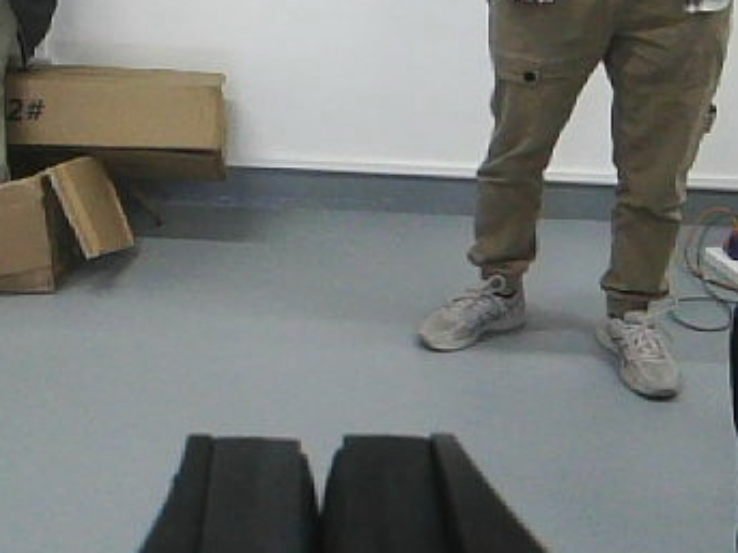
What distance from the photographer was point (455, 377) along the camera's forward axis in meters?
2.028

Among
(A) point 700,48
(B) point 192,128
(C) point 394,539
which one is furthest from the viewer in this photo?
(B) point 192,128

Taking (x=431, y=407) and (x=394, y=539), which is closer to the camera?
(x=394, y=539)

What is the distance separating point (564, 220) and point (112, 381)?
4.454 ft

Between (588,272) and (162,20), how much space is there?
1.188m

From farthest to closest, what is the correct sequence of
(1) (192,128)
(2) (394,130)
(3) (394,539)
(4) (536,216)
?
(2) (394,130)
(1) (192,128)
(4) (536,216)
(3) (394,539)

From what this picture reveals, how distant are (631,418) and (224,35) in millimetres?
1337

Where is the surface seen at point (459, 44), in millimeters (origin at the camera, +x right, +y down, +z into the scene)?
(221, -570, 2602)

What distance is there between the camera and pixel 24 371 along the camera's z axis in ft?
6.363

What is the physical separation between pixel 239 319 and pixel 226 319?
0.026 m

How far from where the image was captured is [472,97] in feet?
8.738

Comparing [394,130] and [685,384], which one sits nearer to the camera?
[685,384]

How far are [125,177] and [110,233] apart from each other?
23.0 cm

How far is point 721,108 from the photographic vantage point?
2.688m

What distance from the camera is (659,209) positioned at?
1.947 metres

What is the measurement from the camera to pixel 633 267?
6.669 ft

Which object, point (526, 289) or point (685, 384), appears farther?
point (526, 289)

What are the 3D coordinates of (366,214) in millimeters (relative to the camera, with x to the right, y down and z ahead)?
(-5, -162, 2767)

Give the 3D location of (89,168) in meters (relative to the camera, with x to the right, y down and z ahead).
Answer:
(-0.618, -0.238, 2.325)

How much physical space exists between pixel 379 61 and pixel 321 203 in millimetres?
402

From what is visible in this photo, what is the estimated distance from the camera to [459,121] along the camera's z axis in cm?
268.8

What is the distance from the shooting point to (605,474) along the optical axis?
1783 mm

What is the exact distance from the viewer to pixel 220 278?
235.3cm
